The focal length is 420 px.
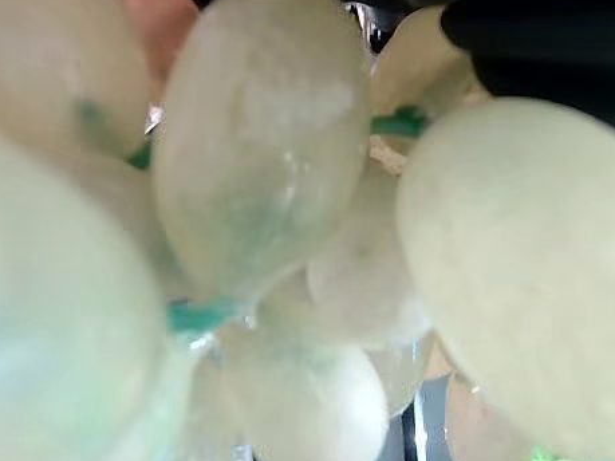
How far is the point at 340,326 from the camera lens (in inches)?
2.80

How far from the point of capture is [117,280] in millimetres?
63

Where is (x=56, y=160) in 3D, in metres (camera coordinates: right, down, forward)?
(-0.037, -0.010, 0.066)

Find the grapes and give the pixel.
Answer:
(257,127)

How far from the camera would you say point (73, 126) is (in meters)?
0.07

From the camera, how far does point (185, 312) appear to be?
6.9 centimetres

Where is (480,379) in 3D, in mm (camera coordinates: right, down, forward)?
(26, 23, 62)

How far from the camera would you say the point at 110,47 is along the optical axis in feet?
0.21

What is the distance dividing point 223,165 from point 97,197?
0.067ft

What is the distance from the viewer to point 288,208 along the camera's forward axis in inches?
2.45

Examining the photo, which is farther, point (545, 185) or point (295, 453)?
point (295, 453)

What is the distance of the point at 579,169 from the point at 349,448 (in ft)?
0.20

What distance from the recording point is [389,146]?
72 mm

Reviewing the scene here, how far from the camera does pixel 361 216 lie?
68 millimetres

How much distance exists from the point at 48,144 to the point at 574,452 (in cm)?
8.6

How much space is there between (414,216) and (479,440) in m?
0.06
